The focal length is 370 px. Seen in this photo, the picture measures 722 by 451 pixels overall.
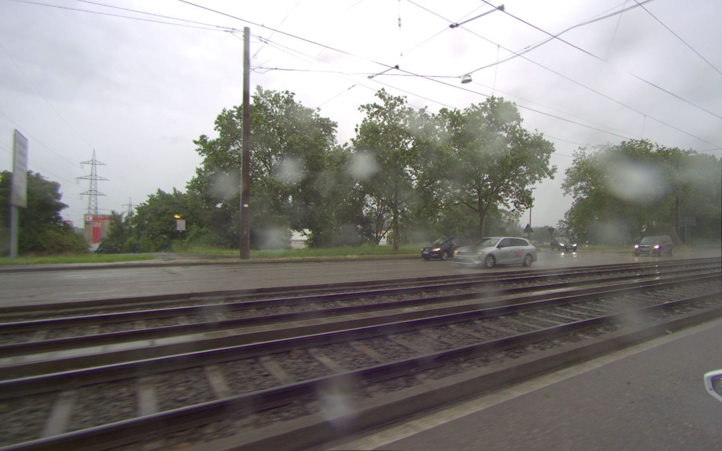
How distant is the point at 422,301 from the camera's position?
8.43m

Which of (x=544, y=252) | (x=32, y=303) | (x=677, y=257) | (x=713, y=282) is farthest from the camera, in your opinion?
(x=677, y=257)

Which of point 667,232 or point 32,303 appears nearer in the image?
point 32,303

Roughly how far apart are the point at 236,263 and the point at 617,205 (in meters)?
50.7

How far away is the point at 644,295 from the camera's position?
10.00m

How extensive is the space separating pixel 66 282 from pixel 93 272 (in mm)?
2479

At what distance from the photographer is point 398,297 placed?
9.58 meters

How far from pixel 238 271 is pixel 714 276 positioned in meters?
18.4

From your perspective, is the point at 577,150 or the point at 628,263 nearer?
the point at 628,263

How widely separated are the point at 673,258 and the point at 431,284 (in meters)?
20.2

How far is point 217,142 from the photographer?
124ft

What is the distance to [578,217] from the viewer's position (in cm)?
5226

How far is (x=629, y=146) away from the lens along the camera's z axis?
44610 millimetres

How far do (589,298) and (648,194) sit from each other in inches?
1967

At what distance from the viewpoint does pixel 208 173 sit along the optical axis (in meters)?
38.6

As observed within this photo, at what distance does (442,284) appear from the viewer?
10.9 metres

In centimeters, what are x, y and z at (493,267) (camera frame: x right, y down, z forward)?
(584, 171, 1668)

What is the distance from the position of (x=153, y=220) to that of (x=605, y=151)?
5642cm

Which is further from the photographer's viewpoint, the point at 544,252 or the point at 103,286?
the point at 544,252

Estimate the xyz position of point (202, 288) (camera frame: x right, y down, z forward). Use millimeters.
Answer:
(-4158, 1481, 9525)

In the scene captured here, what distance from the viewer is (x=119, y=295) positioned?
8.37 meters

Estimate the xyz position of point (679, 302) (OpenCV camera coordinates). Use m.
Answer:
(7.46, 1.69, 8.75)

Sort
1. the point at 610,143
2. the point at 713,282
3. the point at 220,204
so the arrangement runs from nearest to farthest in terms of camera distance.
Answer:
the point at 713,282 → the point at 220,204 → the point at 610,143
